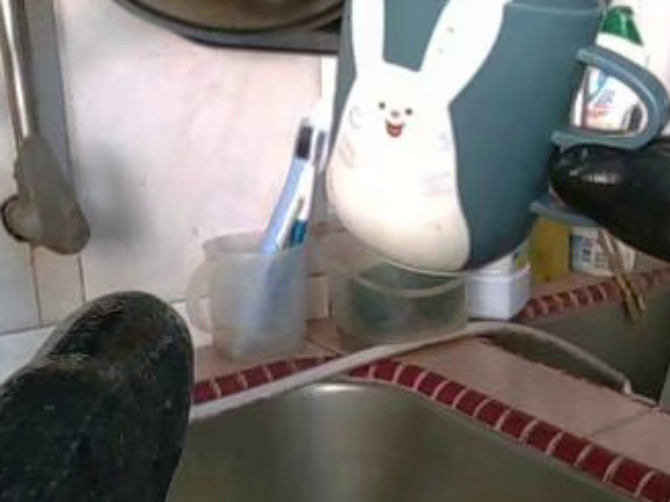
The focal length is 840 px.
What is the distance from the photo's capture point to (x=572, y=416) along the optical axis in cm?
47.0

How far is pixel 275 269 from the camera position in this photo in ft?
1.833

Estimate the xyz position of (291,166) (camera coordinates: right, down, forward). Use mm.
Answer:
(-28, -55, 541)

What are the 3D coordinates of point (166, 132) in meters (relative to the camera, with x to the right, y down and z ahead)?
(-0.114, -0.080, 0.569)

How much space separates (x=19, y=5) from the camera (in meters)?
0.477

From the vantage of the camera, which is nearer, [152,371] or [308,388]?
[152,371]

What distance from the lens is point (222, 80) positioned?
0.585m

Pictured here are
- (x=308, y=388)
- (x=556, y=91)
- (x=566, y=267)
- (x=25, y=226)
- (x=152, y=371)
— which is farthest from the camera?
(x=566, y=267)

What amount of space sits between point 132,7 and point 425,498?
1.189 ft

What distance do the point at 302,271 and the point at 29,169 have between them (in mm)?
193

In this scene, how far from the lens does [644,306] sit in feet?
2.507

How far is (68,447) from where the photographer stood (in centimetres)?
6.8

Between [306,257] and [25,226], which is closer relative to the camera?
[25,226]

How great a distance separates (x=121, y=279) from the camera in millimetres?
569

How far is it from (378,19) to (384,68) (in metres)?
0.015

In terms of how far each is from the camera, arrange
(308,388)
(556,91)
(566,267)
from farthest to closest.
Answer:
(566,267), (308,388), (556,91)

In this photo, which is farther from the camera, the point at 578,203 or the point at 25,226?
the point at 25,226

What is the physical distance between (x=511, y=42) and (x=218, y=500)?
39.0cm

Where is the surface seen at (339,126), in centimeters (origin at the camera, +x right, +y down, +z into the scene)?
(0.1, -4.3, 28.4)

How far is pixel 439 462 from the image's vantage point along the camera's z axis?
515 millimetres

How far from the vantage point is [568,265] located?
0.783 meters

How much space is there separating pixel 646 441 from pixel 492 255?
0.726 feet

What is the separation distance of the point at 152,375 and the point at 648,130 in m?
0.201
